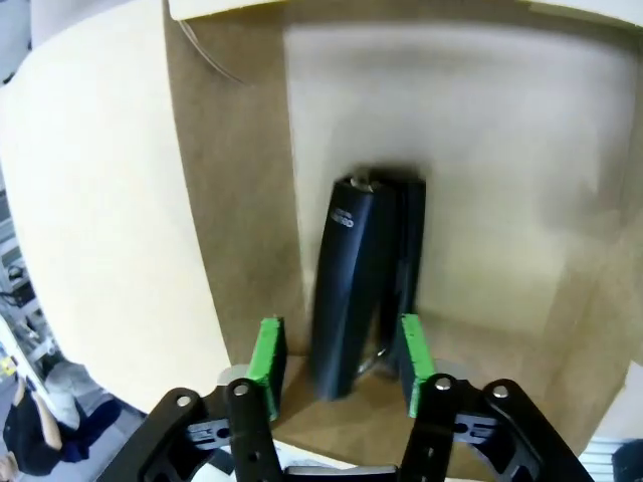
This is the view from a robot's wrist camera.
**Question:** How far away does the cardboard box at column 232, row 201 sit from the point where this was shot? Report lengths in millimetres. Digits only.
**Answer:** 161

**Question:** what depth is the black stapler at column 364, row 291 at
Report lengths in millimetres. Digits only.
**Answer:** 189

**Question:** Say how far the black stapler at column 364, row 291 is from the cardboard box at column 232, row 201. Report lengths in millimetres. Digits only.
**Answer:** 81

**Question:** Depth to the spot at column 225, row 285, please. Report lengths in millimetres. Digits only.
**Answer:** 166

